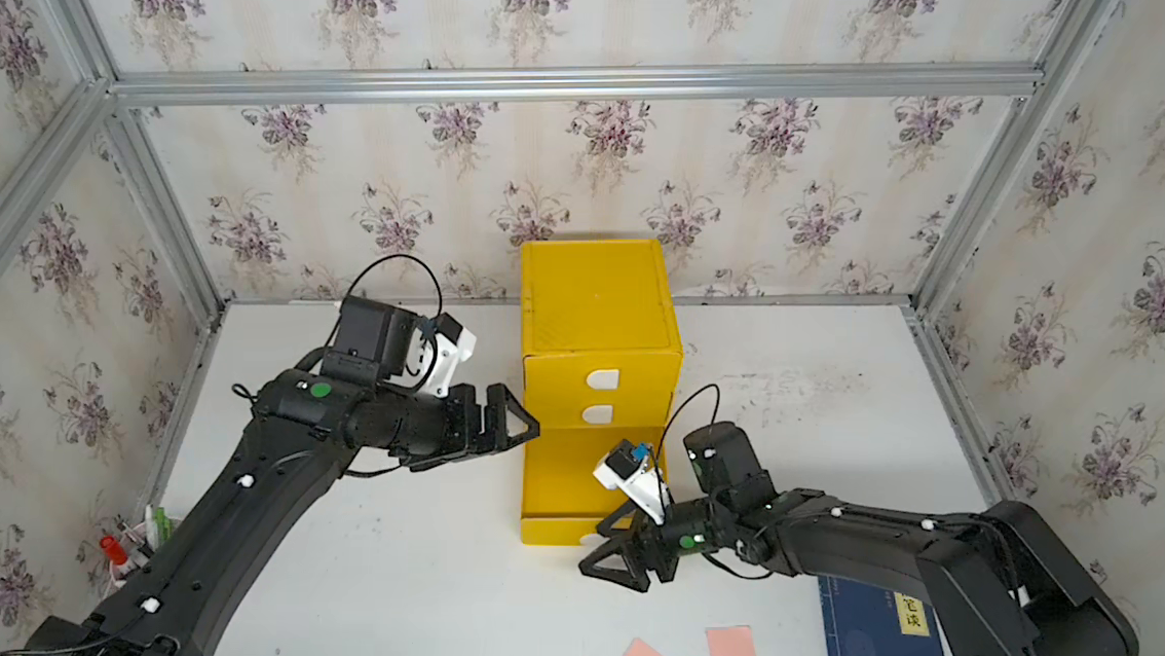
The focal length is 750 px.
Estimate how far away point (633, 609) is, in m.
0.92
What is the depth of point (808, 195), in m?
1.14
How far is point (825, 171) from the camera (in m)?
1.11
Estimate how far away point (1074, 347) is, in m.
0.98
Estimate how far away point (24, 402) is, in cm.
83.4
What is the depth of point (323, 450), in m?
0.54
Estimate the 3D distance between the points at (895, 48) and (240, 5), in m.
0.82
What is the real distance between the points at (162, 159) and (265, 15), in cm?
27.4
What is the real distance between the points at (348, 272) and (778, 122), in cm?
69.4
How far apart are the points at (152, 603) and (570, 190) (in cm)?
83.2
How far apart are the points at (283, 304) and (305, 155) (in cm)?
28.1
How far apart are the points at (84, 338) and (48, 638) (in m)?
0.65
